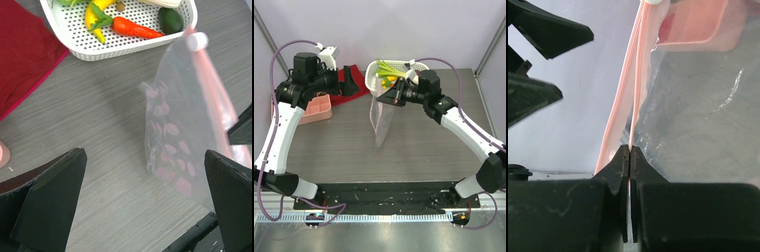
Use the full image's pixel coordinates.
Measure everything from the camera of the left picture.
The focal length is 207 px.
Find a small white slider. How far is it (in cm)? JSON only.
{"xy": [196, 40], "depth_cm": 17.5}
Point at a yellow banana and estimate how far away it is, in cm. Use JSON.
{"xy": [91, 13], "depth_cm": 48.6}
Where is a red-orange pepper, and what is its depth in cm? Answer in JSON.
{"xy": [135, 29], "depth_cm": 51.6}
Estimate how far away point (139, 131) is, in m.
0.516
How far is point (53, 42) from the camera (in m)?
0.453
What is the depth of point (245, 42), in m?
0.682
